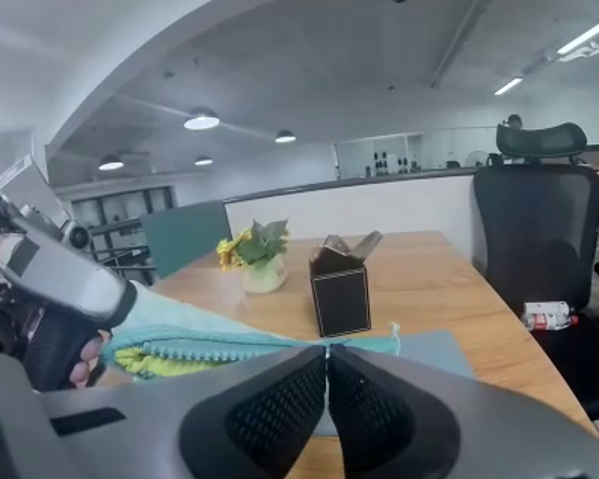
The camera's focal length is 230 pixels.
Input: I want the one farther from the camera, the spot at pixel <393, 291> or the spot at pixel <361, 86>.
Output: the spot at pixel <361, 86>
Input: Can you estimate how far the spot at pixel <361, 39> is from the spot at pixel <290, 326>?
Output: 13.8 feet
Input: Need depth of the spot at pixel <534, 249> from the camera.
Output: 1.9 feet
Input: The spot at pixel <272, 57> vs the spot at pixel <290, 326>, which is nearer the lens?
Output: the spot at pixel <290, 326>
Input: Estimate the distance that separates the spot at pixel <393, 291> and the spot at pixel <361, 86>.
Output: 17.3 feet
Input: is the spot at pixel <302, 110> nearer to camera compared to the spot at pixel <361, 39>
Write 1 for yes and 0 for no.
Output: 0
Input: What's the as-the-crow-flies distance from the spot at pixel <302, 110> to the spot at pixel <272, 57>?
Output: 6.2 feet
